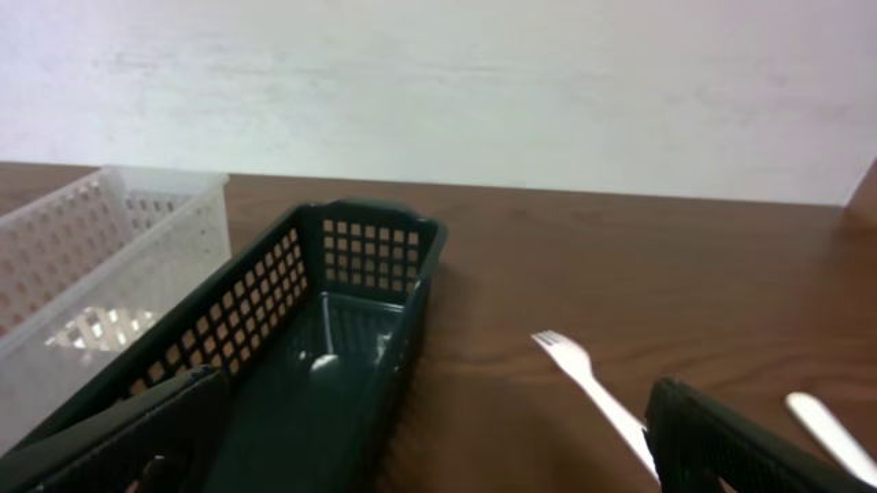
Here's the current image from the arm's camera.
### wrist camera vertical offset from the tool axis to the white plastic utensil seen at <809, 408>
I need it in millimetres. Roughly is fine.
Down by 158 millimetres

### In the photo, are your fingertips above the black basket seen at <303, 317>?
No

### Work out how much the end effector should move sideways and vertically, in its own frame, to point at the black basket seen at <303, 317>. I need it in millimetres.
Left by 110 millimetres and down by 137 millimetres

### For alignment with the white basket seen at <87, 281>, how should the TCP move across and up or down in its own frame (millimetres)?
Left by 219 millimetres and down by 65 millimetres

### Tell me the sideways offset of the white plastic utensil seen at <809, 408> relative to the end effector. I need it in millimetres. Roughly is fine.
Right by 257 millimetres

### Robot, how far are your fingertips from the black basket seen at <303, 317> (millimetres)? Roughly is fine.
296 millimetres

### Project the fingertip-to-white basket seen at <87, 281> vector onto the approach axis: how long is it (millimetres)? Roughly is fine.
168 millimetres

